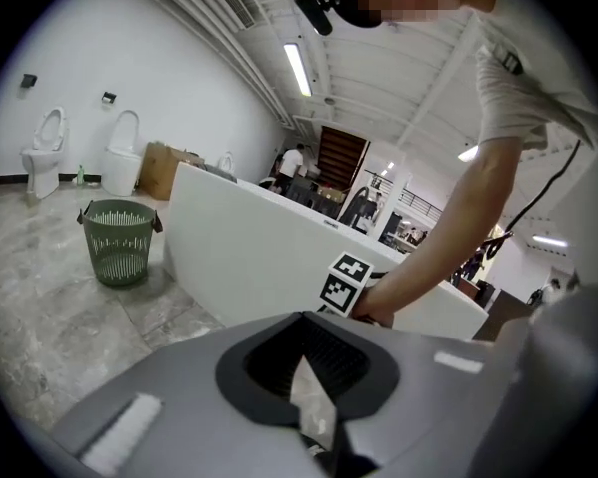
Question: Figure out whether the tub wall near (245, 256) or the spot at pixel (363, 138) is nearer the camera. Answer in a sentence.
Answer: Of the spot at pixel (363, 138) and the tub wall near (245, 256), nearest the camera position is the tub wall near (245, 256).

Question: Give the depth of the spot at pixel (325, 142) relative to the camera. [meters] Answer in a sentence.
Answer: Relative to the camera, the spot at pixel (325, 142) sits at a depth of 3.9 m.

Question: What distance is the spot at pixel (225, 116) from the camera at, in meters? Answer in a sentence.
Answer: Measured from the camera, the spot at pixel (225, 116) is 2.2 m away.

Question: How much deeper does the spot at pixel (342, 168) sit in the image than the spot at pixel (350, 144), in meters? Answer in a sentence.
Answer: Relative to the spot at pixel (350, 144), the spot at pixel (342, 168) is further back by 0.8 m.

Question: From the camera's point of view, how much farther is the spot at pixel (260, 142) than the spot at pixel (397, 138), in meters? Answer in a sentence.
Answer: The camera's distance to the spot at pixel (260, 142) is greater than its distance to the spot at pixel (397, 138) by 0.9 m.

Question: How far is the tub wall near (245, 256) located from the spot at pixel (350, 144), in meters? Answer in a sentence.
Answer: The distance separating the tub wall near (245, 256) and the spot at pixel (350, 144) is roughly 4.3 m.

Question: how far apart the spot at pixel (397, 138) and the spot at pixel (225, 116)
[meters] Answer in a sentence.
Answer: The real-world distance between the spot at pixel (397, 138) and the spot at pixel (225, 116) is approximately 3.6 m.

